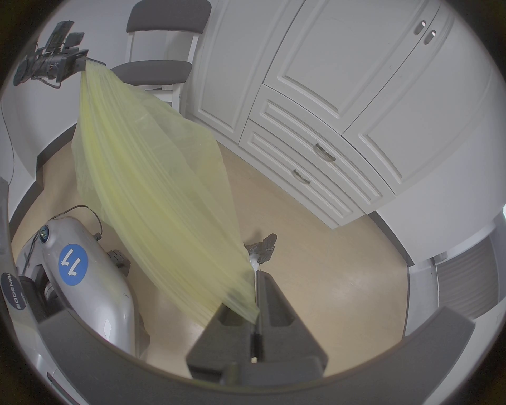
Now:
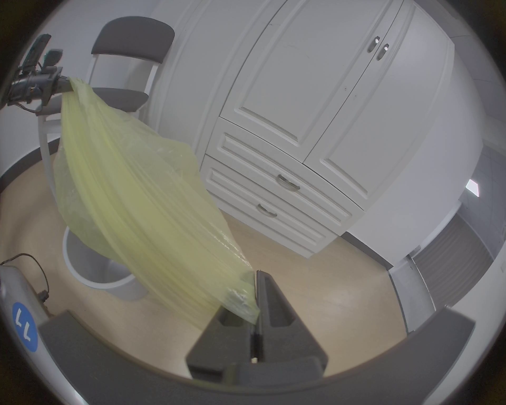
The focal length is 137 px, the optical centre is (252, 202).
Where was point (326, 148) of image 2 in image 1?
[366, 124]
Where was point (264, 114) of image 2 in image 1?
[307, 83]
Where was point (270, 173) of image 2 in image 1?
[308, 141]
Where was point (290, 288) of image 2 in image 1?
[310, 252]
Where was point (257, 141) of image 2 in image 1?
[298, 109]
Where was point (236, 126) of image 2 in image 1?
[278, 94]
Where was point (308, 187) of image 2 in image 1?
[344, 160]
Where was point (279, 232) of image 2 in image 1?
[310, 199]
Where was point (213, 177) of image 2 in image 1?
[254, 140]
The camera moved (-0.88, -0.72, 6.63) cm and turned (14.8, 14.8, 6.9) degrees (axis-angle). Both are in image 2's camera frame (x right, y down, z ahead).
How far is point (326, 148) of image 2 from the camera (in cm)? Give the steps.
Same point in image 1: (366, 124)
Lens distortion: too large to triangulate
Depth by eye ≈ 47.7 cm
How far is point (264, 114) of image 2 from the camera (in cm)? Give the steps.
Same point in image 1: (307, 83)
Lens distortion: too large to triangulate
Depth by eye ≈ 46.6 cm
